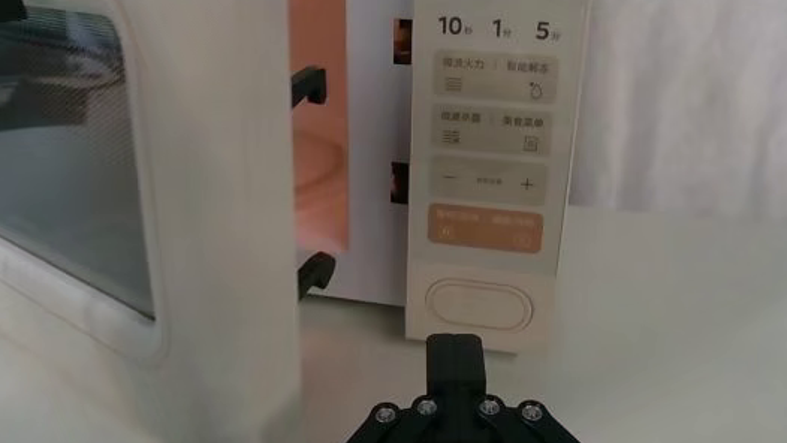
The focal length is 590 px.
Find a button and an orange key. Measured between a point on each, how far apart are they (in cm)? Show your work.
Button: at (482, 309), depth ≈ 31.9 cm
Orange key: at (485, 228), depth ≈ 30.3 cm
Difference across the image ≈ 4.6 cm
Depth difference = 31.9 − 30.3 = 1.6 cm
Total distance = √(difference across the image² + depth difference²) = √(4.6² + 1.6²) = 4.9 cm
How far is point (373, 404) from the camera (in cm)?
29.5
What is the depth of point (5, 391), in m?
0.299
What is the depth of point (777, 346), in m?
0.359
